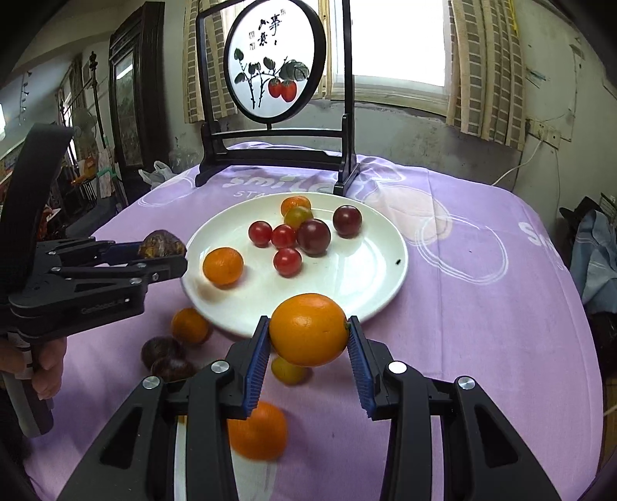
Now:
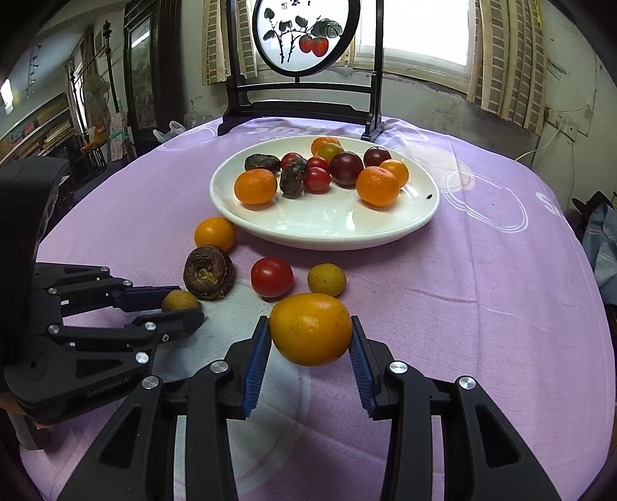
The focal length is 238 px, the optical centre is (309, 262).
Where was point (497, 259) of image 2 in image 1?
[469, 320]
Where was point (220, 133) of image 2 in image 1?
[198, 184]
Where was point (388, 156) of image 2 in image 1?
[358, 215]
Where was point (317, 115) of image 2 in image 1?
[291, 163]
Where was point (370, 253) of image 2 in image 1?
hidden
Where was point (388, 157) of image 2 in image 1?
[358, 216]
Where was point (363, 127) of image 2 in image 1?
[336, 174]
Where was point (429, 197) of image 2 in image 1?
[397, 262]
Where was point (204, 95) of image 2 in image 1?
[187, 132]
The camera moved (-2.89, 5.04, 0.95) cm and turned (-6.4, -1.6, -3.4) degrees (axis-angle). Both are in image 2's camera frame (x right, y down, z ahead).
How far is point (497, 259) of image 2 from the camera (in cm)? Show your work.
Same point in image 1: (469, 320)
Lens distortion: too large to triangulate
Estimated depth ≈ 19.2 cm
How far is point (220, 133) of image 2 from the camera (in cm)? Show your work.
Same point in image 1: (198, 184)
Lens distortion: too large to triangulate
Estimated depth ≈ 48.0 cm
